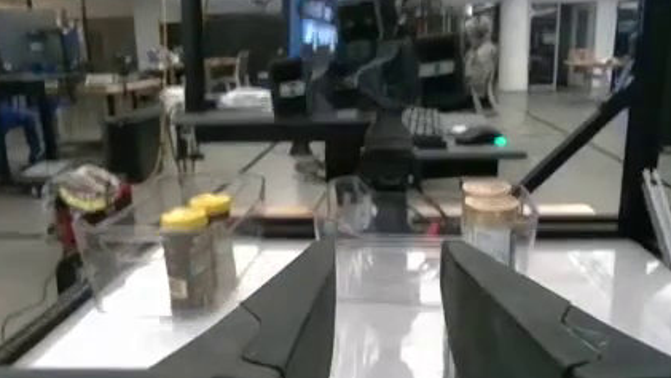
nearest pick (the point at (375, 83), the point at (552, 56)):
The point at (375, 83).
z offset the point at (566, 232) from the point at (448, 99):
12.7 inches.
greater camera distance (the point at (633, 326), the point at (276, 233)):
The point at (276, 233).
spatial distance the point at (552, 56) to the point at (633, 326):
184.8 inches.
